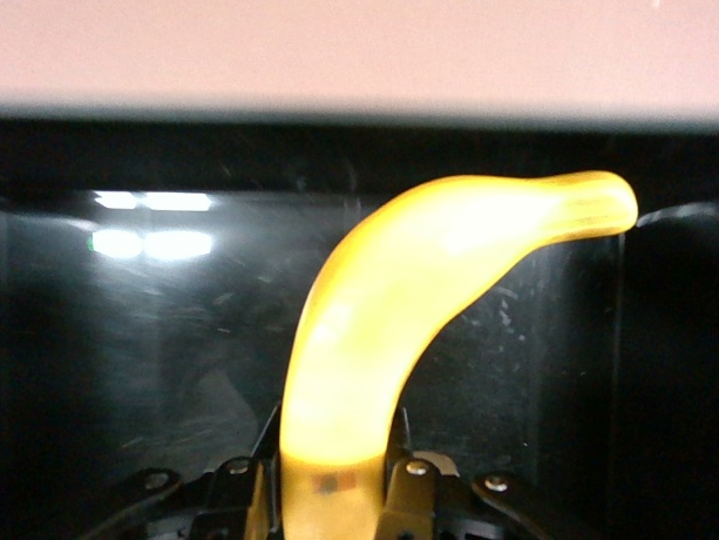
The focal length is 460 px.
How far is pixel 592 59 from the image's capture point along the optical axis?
0.206 metres

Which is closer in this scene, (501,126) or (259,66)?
(501,126)

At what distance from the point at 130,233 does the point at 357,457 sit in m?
0.154

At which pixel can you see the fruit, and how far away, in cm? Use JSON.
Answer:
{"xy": [331, 447], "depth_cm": 12.3}

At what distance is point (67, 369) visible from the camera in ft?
0.706

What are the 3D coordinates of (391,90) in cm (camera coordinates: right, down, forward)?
(1.4, -8.1, 20.8)

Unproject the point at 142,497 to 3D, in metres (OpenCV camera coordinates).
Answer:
(-0.050, 0.052, 0.104)

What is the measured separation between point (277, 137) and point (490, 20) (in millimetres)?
123

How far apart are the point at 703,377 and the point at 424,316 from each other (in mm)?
135

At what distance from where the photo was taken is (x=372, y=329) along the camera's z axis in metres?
0.119

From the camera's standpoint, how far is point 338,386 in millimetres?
121

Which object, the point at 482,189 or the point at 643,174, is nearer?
the point at 482,189

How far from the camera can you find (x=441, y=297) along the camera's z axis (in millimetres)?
120

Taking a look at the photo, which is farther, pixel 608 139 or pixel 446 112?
pixel 446 112

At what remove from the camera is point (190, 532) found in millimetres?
88

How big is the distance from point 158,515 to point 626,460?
0.203 metres

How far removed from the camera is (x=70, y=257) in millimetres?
213

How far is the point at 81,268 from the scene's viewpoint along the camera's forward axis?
0.213 meters
